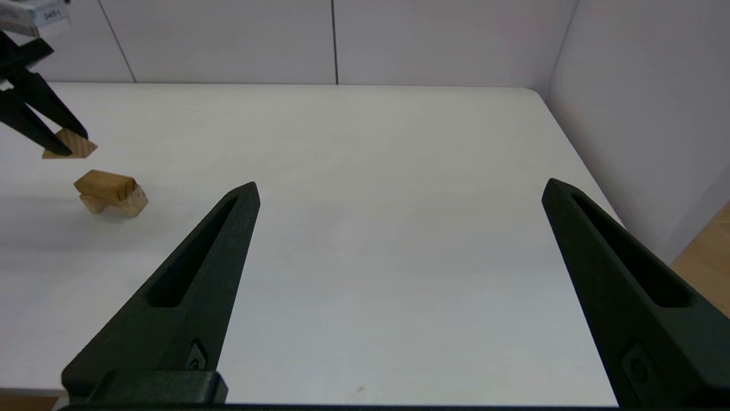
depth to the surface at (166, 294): 0.082 m
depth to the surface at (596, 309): 0.091 m
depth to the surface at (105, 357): 0.065 m
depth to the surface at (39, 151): 0.543 m
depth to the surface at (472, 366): 0.300 m
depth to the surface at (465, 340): 0.317 m
